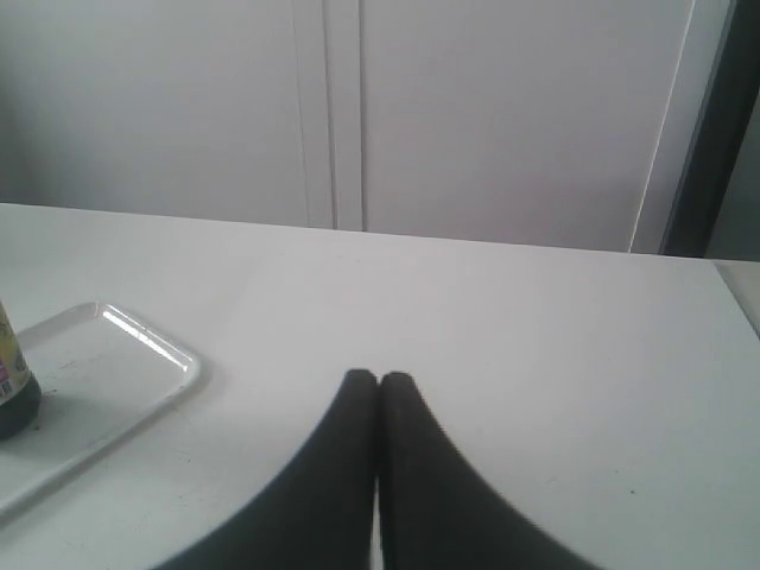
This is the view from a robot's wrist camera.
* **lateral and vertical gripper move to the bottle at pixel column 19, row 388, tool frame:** left 11.0 inches; down 7.2 inches
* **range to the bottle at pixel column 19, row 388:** 18.3 inches
